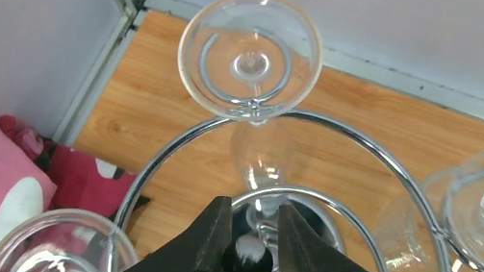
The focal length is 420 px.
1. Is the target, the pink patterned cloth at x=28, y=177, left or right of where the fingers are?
left
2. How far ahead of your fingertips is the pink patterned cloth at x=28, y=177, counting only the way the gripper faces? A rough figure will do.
13 cm
